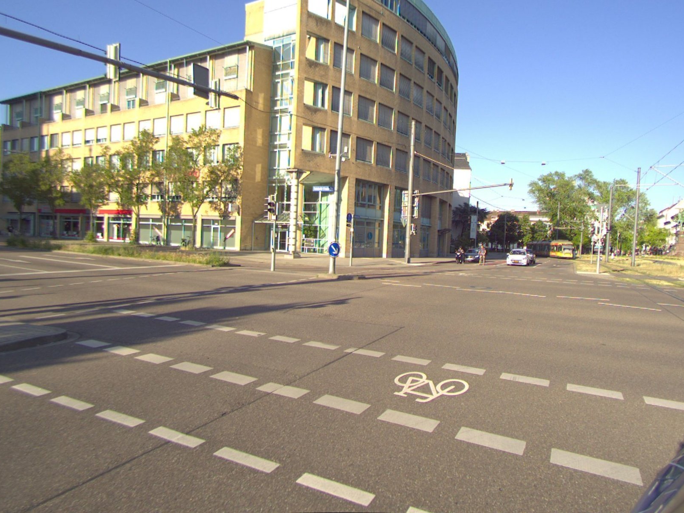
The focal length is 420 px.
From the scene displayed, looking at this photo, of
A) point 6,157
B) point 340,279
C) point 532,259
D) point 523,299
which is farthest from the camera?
point 6,157

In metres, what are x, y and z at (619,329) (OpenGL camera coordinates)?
(5.11, -1.30, -7.83)

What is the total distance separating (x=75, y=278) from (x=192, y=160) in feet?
82.4

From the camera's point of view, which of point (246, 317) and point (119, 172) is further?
point (119, 172)

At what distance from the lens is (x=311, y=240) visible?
42008mm

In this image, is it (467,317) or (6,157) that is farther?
(6,157)

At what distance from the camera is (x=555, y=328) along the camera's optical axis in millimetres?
7827

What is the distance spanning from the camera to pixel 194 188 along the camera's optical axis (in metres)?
39.1

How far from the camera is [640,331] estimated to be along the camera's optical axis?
7889 millimetres

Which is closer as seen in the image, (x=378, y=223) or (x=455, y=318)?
(x=455, y=318)

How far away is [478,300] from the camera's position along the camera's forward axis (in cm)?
1149

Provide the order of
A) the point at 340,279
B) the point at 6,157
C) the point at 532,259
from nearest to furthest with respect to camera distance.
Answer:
the point at 340,279, the point at 532,259, the point at 6,157

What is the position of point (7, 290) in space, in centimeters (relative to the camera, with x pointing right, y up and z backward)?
(-881, -85, -1118)

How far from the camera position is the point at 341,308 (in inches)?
376

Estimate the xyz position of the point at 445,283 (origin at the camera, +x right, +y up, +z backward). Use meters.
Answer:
(3.82, -0.97, -15.75)

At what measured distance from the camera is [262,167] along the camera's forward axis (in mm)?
43872

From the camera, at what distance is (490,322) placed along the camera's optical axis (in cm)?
833

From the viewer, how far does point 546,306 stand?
10671 millimetres

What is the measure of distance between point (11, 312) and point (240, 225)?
3370 centimetres

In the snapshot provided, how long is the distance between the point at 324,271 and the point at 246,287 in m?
7.16

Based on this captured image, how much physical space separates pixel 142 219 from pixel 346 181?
2800cm

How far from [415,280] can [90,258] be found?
17251mm

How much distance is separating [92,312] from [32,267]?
11744 millimetres
